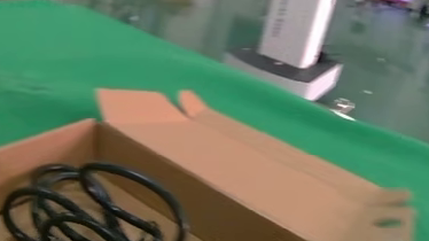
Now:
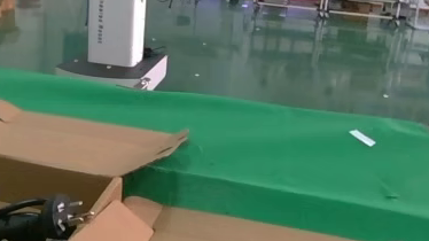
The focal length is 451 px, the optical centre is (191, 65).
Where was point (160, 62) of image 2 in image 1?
[332, 70]
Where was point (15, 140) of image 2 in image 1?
[203, 151]
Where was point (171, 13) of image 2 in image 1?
[347, 18]
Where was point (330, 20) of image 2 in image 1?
out of view
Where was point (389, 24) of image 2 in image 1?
out of view
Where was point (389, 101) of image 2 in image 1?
out of view
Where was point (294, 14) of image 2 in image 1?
out of view
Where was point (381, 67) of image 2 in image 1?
out of view
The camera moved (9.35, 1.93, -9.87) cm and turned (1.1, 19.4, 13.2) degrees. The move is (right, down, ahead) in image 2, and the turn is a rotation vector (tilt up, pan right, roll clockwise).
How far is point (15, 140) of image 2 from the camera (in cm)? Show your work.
In image 1: (203, 151)
Lens distortion: small
Corrected for the turn = (203, 151) rotated by (-1.1, -19.4, -13.2) degrees = (69, 177)
Parallax in x = 69 − 15 = 54 px
Pixels from centre = 69 − 191 = -122 px
Depth = (focal length × move right − pixels from centre × move ahead) ÷ parallax = (451 × 9.35 − (-122) × (-9.87)) ÷ 54 = (4216.85 − 1204.14) ÷ 54 = 3012.71 ÷ 54 = 55.8 cm
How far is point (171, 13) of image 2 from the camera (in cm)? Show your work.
In image 1: (347, 18)
Lens distortion: small
Corrected for the turn = (347, 18) rotated by (-1.1, -19.4, -13.2) degrees = (177, 13)
Parallax in x = 177 − 171 = 6 px, too small to triangulate
Depth by eye ≈ 533.1 cm
